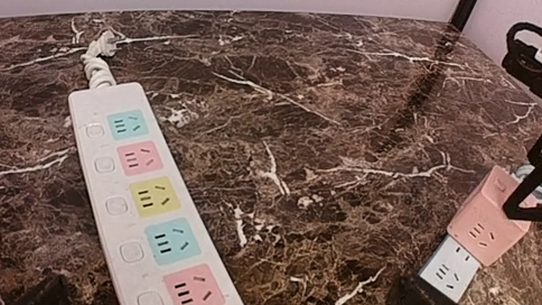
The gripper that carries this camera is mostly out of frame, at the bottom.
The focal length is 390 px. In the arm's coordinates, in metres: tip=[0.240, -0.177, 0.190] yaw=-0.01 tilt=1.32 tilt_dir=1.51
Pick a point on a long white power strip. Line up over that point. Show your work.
Long white power strip: pixel (157, 245)
Going straight down, the gripper lands: below the picture
Error right in the picture: about -0.026 m
Error up in the picture: about 0.100 m
Picture right, in the arm's axes = (cos(yaw), sin(yaw)) = (cos(-0.01), sin(-0.01)) = (1.000, -0.010)
Picture up, in the arm's axes = (-sin(yaw), cos(yaw)) = (0.010, 1.000)
Move = error right * picture right + error up * picture up = -0.026 * (1.000, -0.010) + 0.100 * (0.010, 1.000) = (-0.025, 0.100) m
Target = tip + move = (0.240, -0.177) + (-0.025, 0.100) = (0.215, -0.077) m
Length of the move = sqrt((-0.025)^2 + 0.100^2) = 0.103 m
Already lined up (within 0.02 m)? 0.103 >= 0.02, so no
